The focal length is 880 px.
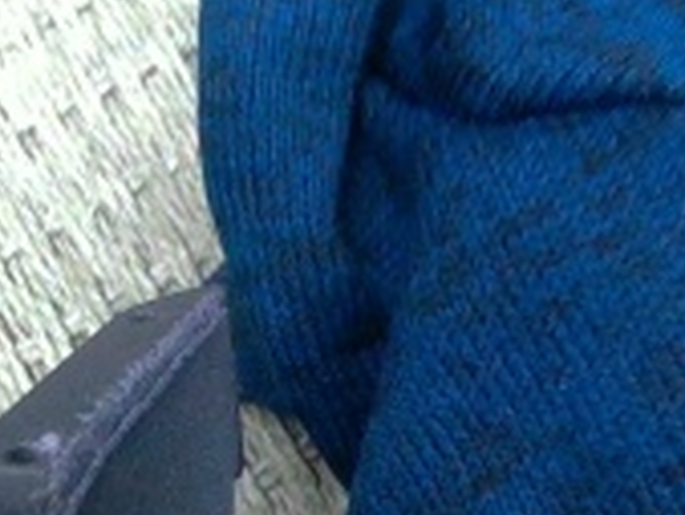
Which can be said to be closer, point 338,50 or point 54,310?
point 338,50

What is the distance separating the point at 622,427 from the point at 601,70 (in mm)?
42

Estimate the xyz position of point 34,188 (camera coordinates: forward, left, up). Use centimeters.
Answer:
(21.6, 6.8, 1.5)

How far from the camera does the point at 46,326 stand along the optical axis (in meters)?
0.20

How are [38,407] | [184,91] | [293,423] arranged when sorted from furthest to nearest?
[184,91] > [293,423] > [38,407]

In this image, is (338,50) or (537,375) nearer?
(537,375)

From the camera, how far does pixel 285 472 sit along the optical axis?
18.7 cm

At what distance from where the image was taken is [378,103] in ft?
0.40

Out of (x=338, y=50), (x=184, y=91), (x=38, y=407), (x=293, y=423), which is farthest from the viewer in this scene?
(x=184, y=91)

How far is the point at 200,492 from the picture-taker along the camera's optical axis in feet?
0.29

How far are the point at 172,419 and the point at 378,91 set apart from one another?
59 mm

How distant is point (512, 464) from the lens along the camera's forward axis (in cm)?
9.3

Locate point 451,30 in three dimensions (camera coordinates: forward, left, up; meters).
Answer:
(0.116, -0.015, 0.030)

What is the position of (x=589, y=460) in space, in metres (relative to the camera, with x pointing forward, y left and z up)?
(0.089, -0.026, -0.021)

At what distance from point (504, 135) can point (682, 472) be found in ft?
0.15

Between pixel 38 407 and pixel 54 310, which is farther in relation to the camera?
pixel 54 310

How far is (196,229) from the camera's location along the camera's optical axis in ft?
0.68

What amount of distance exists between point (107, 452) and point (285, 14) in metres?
0.07

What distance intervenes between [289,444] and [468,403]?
0.10m

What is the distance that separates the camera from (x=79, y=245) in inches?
8.24

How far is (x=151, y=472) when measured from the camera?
80 millimetres

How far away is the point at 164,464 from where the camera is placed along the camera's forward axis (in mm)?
82

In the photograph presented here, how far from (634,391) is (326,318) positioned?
0.168ft
